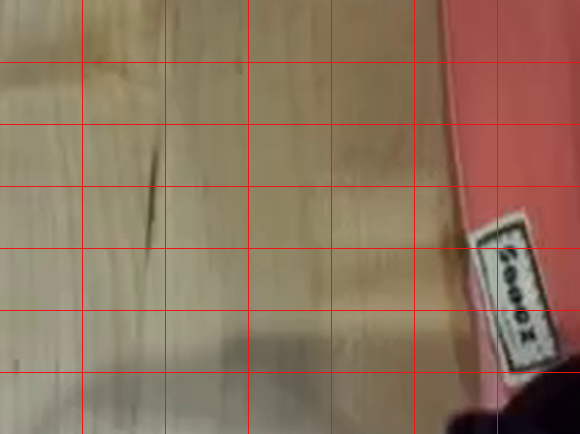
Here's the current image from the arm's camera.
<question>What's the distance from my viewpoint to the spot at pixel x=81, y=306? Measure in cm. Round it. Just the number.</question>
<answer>28</answer>
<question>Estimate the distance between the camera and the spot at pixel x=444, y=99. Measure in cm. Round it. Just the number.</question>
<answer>28</answer>
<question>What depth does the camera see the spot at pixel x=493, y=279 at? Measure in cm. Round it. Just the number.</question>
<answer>21</answer>
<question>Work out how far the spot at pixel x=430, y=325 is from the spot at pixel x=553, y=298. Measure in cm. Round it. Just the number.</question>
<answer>7</answer>
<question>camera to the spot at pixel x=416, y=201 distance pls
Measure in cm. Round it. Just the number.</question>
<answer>28</answer>
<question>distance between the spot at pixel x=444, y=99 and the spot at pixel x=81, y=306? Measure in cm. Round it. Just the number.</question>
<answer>11</answer>
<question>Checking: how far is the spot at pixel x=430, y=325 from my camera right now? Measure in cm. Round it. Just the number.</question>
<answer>27</answer>
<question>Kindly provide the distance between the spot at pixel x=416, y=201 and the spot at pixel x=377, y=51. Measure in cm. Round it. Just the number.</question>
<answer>5</answer>
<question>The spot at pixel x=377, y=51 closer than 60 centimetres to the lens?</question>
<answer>Yes.</answer>
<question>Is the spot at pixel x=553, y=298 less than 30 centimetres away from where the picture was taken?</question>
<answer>Yes.</answer>
